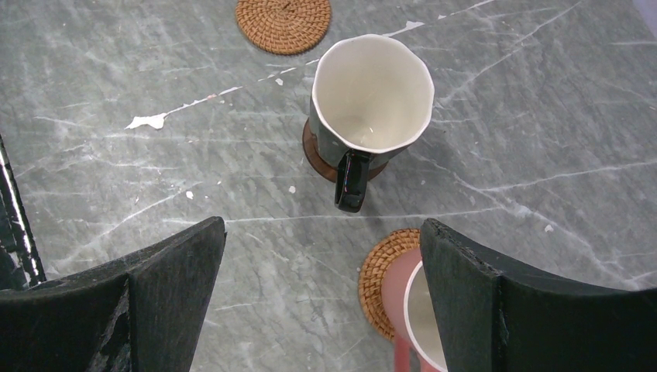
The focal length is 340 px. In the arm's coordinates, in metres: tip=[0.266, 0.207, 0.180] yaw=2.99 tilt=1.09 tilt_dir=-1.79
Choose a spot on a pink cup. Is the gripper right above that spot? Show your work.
Pink cup: pixel (404, 290)
Going straight down, the gripper lands at: (309, 243)
Offset right in the picture ≈ 0.058 m
Offset up in the picture ≈ -0.033 m
Picture right, in the arm's axes = (cos(yaw), sin(yaw)) = (cos(2.99), sin(2.99)) = (-0.989, 0.151)
Picture up, in the arm's axes = (-sin(yaw), cos(yaw)) = (-0.151, -0.989)
Move = offset right × picture right + offset up × picture up = 0.058 × (-0.989, 0.151) + (-0.033) × (-0.151, -0.989) = (-0.052, 0.041) m
Target = tip + move = (0.266, 0.207) + (-0.052, 0.041) = (0.214, 0.248) m
Length of the move = √((-0.052)² + 0.041²) = 0.066 m
Lined up (within 0.02 m)? 0.066 ≥ 0.02, so no
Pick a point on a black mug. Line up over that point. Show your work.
Black mug: pixel (373, 84)
Going straight down, the gripper lands at: (309, 243)
Offset right in the picture ≈ 0.048 m
Offset up in the picture ≈ 0.124 m
Picture right, in the arm's axes = (cos(yaw), sin(yaw)) = (cos(2.99), sin(2.99)) = (-0.989, 0.151)
Picture up, in the arm's axes = (-sin(yaw), cos(yaw)) = (-0.151, -0.989)
Move = offset right × picture right + offset up × picture up = 0.048 × (-0.989, 0.151) + 0.124 × (-0.151, -0.989) = (-0.066, -0.115) m
Target = tip + move = (0.266, 0.207) + (-0.066, -0.115) = (0.200, 0.092) m
Length of the move = √((-0.066)² + (-0.115)²) = 0.133 m
Already lined up (within 0.02 m)? 0.133 ≥ 0.02, so no
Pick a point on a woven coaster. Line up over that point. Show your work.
Woven coaster: pixel (283, 25)
Going straight down, the gripper lands at: (309, 243)
Offset right in the picture ≈ -0.029 m
Offset up in the picture ≈ 0.225 m
Picture right, in the arm's axes = (cos(yaw), sin(yaw)) = (cos(2.99), sin(2.99)) = (-0.989, 0.151)
Picture up, in the arm's axes = (-sin(yaw), cos(yaw)) = (-0.151, -0.989)
Move = offset right × picture right + offset up × picture up = -0.029 × (-0.989, 0.151) + 0.225 × (-0.151, -0.989) = (-0.005, -0.227) m
Target = tip + move = (0.266, 0.207) + (-0.005, -0.227) = (0.261, -0.020) m
Length of the move = √((-0.005)² + (-0.227)²) = 0.227 m
Already lined up (within 0.02 m)? 0.227 ≥ 0.02, so no
